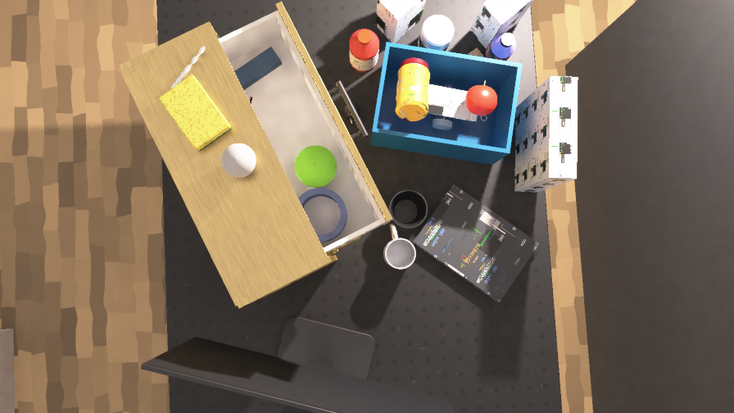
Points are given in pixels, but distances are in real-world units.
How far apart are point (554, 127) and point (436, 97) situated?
277mm

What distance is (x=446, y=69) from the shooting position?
147.7cm

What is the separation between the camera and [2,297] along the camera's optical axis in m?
2.280

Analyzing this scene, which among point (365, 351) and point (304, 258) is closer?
point (304, 258)

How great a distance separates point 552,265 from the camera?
2.321 metres

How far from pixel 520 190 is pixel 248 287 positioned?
73.8cm

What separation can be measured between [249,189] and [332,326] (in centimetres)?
53.0

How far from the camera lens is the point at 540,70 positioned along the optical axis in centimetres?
237.5

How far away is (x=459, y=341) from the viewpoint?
4.936 feet

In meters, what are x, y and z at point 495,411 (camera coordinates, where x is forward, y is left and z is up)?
(1.494, -0.301, -0.482)

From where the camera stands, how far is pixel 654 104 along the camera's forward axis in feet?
5.585

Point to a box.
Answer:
(497,18)

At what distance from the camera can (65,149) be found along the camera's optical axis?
2323mm

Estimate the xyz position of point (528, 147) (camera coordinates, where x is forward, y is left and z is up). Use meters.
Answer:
(1.419, -0.361, 0.133)

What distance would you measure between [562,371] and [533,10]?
1.340 meters

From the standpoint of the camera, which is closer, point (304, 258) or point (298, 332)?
point (304, 258)

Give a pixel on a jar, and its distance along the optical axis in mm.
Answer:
(413, 90), 1326 mm

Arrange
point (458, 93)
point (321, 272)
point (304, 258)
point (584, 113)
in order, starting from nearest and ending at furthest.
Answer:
point (304, 258), point (458, 93), point (321, 272), point (584, 113)

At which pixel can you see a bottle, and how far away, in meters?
[501, 47], 1.451 meters

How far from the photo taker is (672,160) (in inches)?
63.73
